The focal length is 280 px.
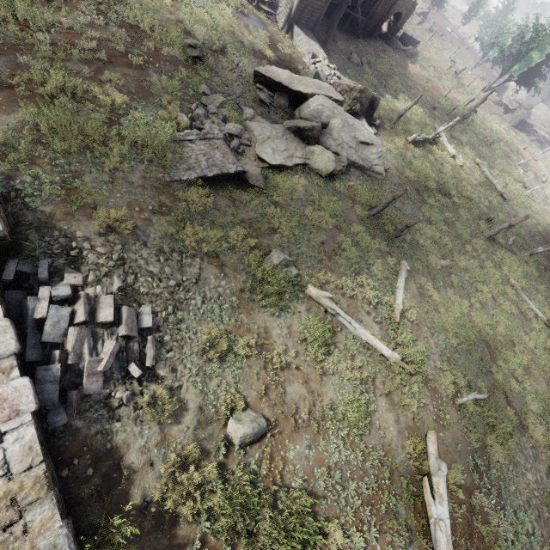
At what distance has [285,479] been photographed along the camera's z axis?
6.88 meters

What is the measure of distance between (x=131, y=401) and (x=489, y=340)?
17.2 metres

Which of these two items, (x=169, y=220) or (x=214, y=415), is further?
(x=169, y=220)

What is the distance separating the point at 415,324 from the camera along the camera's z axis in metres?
11.7

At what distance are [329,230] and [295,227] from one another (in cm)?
188

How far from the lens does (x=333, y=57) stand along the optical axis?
23844mm

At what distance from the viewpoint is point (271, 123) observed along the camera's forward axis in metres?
15.2

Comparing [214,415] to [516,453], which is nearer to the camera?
[214,415]

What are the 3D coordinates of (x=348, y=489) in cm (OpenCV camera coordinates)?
(195, 570, 731)

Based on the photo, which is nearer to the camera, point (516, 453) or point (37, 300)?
point (37, 300)

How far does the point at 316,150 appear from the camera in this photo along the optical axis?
14.4 meters

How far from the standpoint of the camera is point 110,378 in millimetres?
5918

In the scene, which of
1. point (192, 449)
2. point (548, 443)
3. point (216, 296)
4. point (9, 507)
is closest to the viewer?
point (9, 507)

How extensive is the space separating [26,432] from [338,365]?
767cm

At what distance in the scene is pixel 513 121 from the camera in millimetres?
49781

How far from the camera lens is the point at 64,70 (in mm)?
9180

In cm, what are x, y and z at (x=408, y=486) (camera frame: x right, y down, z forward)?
(390, 618, 802)

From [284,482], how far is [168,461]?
9.49 ft

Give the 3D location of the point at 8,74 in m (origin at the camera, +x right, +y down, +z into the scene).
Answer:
(-8.04, -6.05, 8.29)

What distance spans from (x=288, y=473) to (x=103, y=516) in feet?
13.3

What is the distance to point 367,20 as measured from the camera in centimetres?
3134

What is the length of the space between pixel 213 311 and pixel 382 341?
20.9ft

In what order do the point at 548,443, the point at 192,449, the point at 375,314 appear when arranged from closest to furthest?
the point at 192,449
the point at 375,314
the point at 548,443
